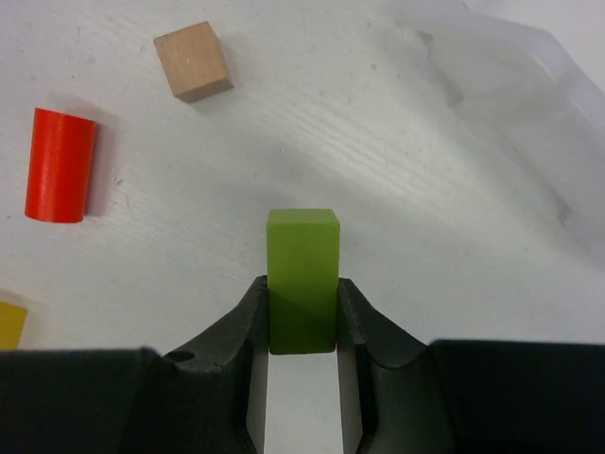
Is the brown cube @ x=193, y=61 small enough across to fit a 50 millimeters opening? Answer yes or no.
Yes.

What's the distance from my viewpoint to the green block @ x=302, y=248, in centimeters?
12.1 centimeters.

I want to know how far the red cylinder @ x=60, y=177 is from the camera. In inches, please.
6.5 inches.

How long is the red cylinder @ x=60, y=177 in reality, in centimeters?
4.9 centimeters.

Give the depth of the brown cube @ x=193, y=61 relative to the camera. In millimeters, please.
155 millimeters.

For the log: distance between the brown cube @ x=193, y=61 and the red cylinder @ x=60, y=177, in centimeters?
7.9 centimeters.

